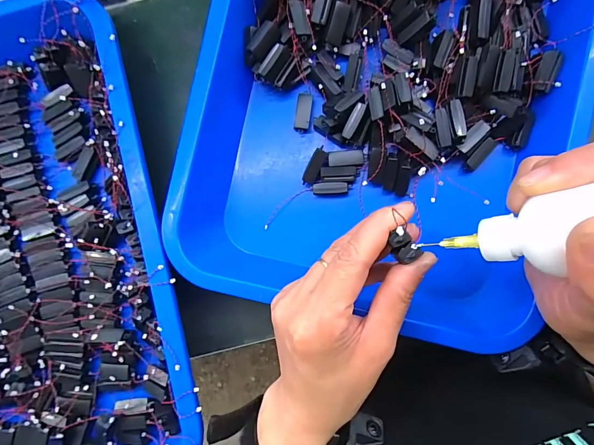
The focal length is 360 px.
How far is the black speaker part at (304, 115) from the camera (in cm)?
28.9
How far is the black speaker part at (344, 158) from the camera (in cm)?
28.3
